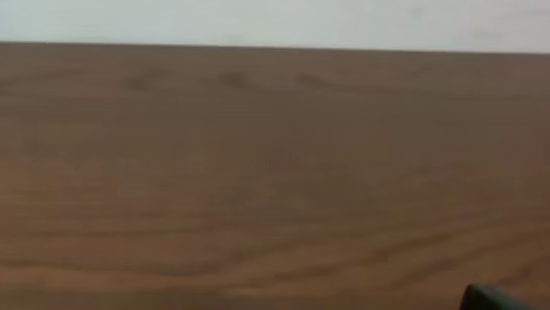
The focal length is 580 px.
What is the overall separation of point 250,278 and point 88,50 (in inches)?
13.46

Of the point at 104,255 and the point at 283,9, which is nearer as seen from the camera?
the point at 104,255

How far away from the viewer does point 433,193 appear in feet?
1.452

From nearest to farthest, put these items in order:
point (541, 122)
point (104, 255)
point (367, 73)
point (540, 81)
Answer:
point (104, 255), point (541, 122), point (367, 73), point (540, 81)

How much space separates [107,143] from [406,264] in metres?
0.228

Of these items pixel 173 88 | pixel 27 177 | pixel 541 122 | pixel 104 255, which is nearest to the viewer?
pixel 104 255

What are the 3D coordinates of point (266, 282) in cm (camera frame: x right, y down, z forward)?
(-0.7, 7.3, 33.9)

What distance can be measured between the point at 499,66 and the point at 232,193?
389 millimetres

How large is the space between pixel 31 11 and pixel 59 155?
23.0cm

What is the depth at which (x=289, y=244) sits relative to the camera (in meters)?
0.369

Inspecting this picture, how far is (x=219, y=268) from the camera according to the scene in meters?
0.342

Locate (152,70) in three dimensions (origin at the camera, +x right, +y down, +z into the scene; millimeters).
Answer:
(-120, -83, 553)

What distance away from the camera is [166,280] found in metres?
0.326

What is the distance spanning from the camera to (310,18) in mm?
633

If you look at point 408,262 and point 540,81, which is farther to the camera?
point 540,81

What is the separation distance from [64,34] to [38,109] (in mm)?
149

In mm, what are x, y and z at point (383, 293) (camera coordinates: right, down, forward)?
(59, 78, 349)

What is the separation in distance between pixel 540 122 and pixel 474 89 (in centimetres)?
6.6

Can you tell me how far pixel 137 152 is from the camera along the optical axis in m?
0.429

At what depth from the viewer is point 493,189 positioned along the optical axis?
18.08 inches

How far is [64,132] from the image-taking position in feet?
1.438

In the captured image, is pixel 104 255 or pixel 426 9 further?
pixel 426 9

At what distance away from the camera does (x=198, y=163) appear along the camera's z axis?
0.430m
